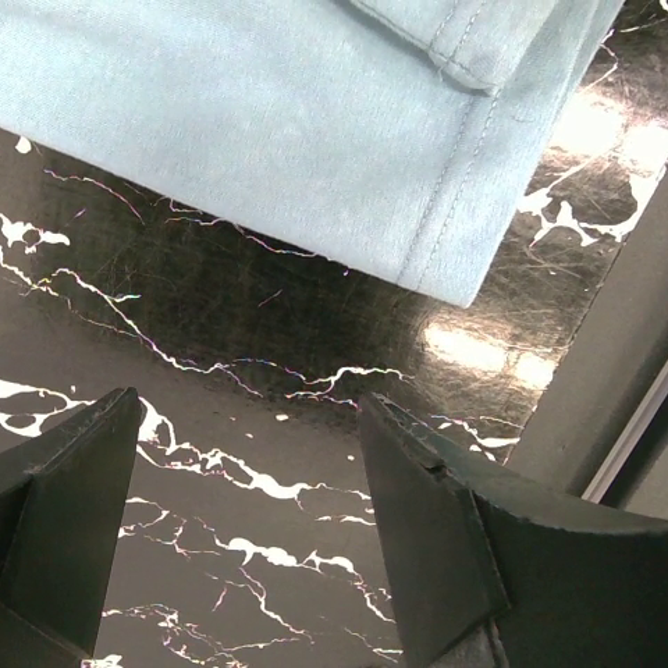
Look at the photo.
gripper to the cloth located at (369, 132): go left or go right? Right.
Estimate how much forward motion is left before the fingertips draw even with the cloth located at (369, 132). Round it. Approximately 8 centimeters.
